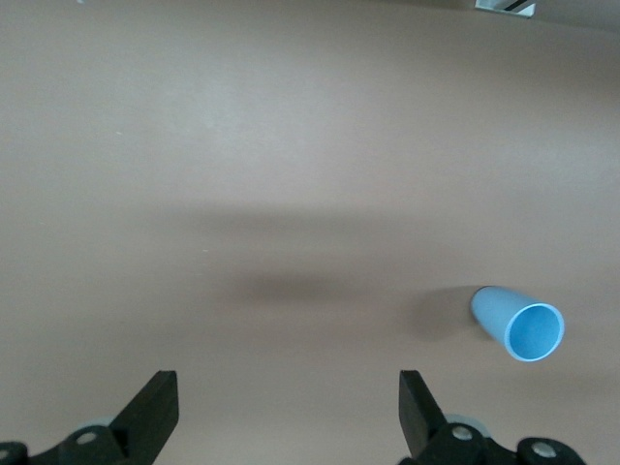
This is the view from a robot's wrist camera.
* **the light-blue cup at (524, 324) along-axis offset from the fingertips:** 12.9 inches
* **end effector lateral offset to the light-blue cup at (524, 324):** right: 11.5 inches
